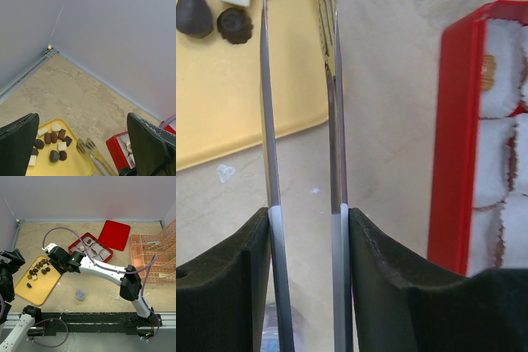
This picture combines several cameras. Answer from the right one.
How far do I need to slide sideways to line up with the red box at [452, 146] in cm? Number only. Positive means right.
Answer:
12.0
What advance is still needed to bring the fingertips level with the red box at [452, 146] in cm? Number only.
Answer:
11.0
